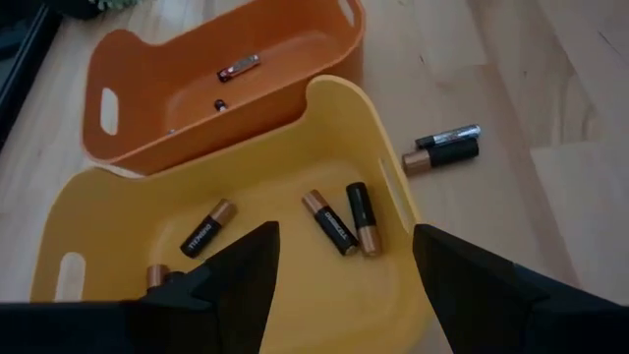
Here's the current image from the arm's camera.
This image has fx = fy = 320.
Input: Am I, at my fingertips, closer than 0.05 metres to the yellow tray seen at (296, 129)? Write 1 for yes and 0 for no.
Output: 0
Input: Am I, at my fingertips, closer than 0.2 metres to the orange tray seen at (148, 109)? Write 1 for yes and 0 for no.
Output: 0
